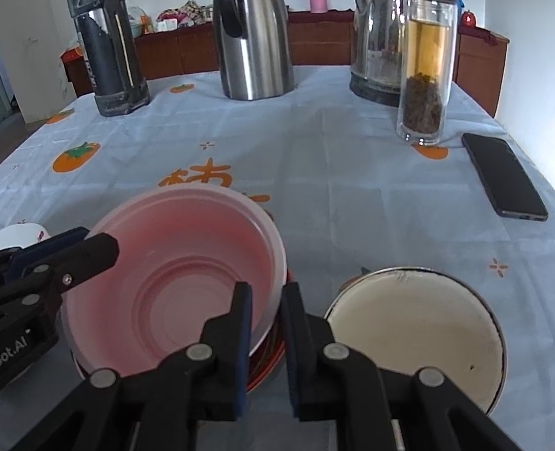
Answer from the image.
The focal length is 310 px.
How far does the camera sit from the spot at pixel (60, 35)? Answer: ~2158 mm
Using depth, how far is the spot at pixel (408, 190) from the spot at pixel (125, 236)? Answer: ~257 mm
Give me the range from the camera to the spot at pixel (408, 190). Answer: ~294 mm
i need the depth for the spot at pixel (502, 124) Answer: ~1841 mm
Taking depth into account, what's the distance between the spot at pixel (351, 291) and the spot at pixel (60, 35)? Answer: ~3566 mm
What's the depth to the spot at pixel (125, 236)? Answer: ~169 mm
